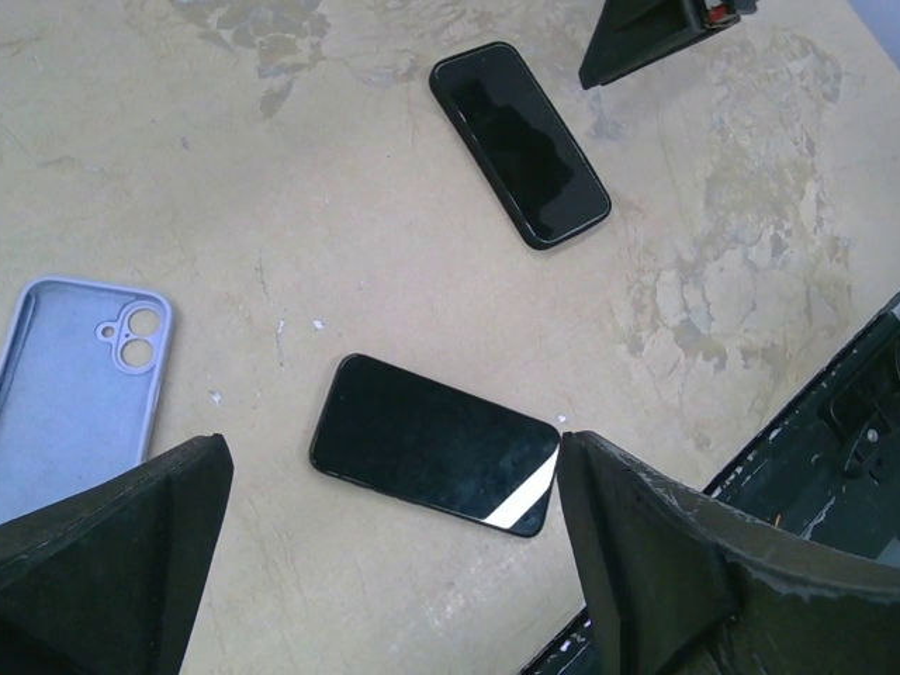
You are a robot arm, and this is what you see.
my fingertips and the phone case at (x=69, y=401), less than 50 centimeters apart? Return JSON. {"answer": true}
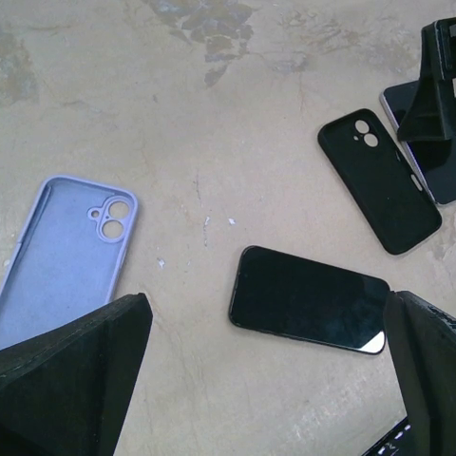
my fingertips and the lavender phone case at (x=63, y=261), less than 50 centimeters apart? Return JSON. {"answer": true}
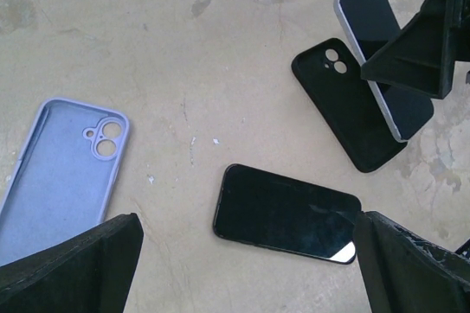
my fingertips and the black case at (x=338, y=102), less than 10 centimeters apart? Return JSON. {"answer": false}
